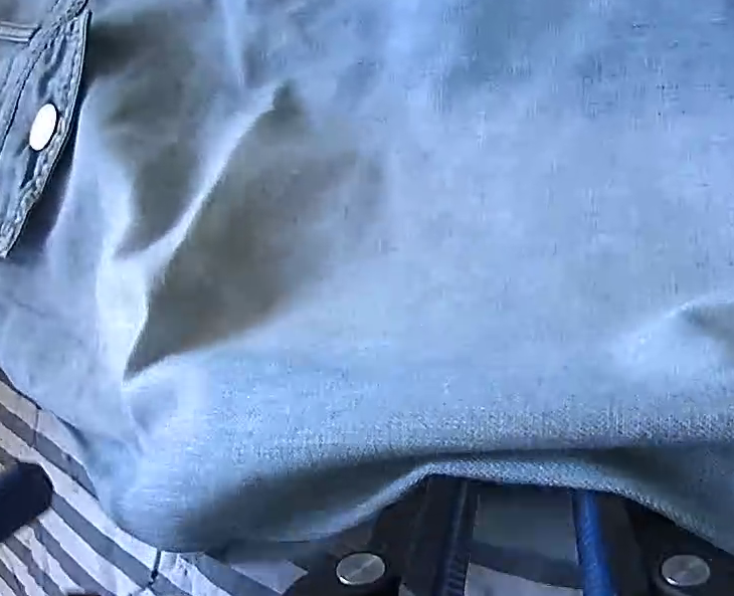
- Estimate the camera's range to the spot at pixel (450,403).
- 13.8 cm
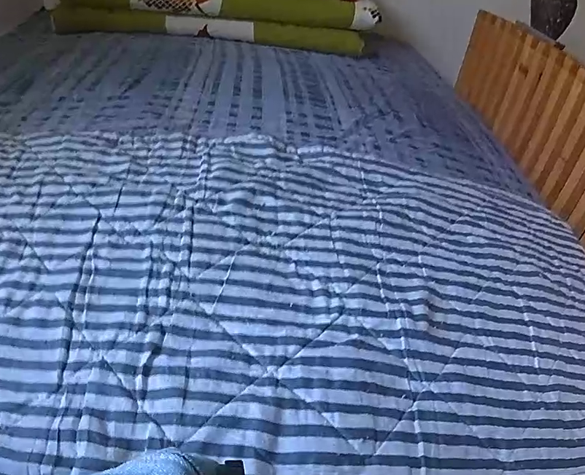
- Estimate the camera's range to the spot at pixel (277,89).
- 96.1 cm
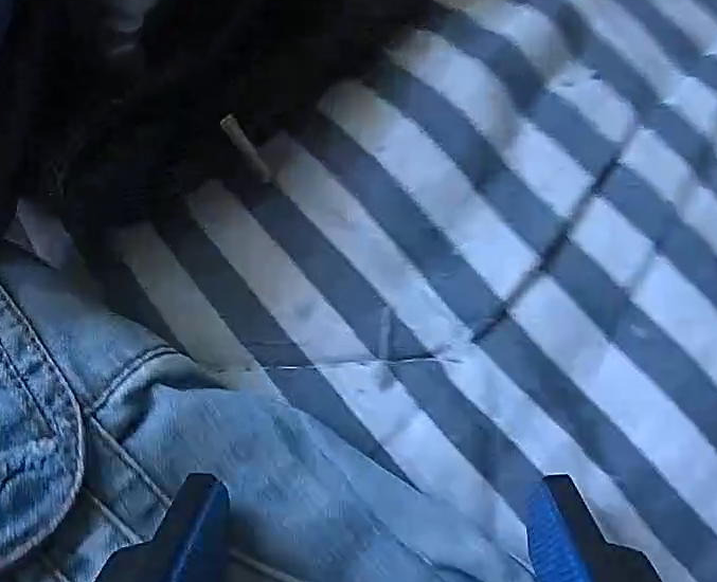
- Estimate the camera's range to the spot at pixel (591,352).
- 15.0 cm
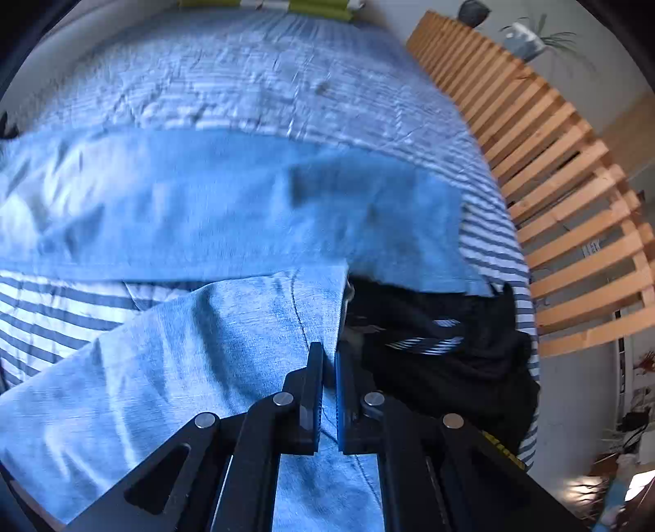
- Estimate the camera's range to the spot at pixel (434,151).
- 37.8 cm
